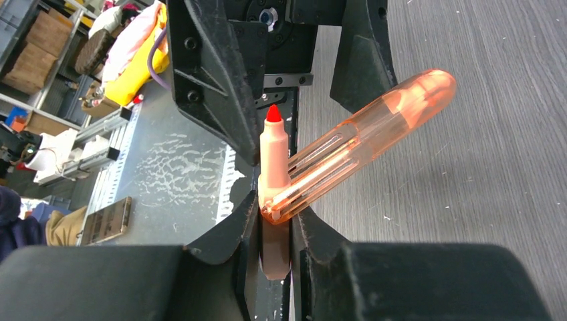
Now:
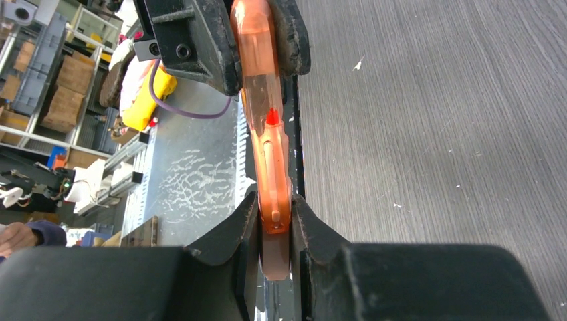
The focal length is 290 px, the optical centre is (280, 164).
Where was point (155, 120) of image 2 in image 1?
[140, 97]
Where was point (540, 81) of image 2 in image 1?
[533, 121]
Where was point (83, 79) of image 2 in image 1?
[57, 41]
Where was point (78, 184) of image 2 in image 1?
[43, 152]
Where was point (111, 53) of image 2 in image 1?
[93, 19]
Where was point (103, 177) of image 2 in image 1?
[73, 148]
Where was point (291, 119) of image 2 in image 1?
[289, 119]
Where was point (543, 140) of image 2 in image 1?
[530, 175]
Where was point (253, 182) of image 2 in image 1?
[242, 176]
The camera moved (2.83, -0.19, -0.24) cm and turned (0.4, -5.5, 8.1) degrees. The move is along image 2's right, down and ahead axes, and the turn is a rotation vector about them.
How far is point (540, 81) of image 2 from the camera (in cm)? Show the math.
In image 1: (533, 121)
Lens distortion: small
Corrected for the turn = (533, 121) rotated by (-0.4, 5.5, -8.1) degrees = (576, 78)
Parallax in x = 576 − 540 = 36 px
Pixels from centre = 576 − 280 = 296 px
Depth = (focal length × move right − pixels from centre × move ahead) / parallax = (290 × 2.83 − 296 × (-0.24)) / 36 = (820.7 − (-71.04)) / 36 = 891.74 / 36 = 24.8 cm
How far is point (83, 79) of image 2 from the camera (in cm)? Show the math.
In image 1: (57, 41)
Lens distortion: small
Corrected for the turn = (57, 41) rotated by (-0.4, 5.5, -8.1) degrees = (85, 80)
Parallax in x = 85 − 83 = 2 px, too small to triangulate
Estimated depth ≈ 361.4 cm
